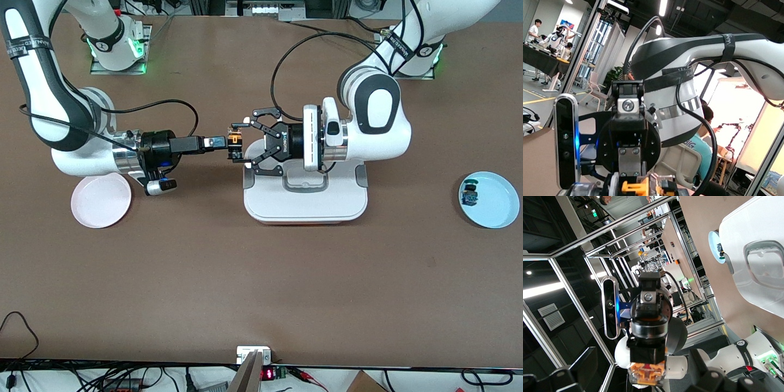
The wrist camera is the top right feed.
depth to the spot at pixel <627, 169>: 17.3 centimetres.
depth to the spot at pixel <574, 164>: 22.3 centimetres.
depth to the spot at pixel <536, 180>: 78.2 centimetres.
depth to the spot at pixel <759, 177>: 143.1 centimetres.
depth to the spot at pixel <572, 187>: 14.5 centimetres.
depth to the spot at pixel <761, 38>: 45.0 centimetres.
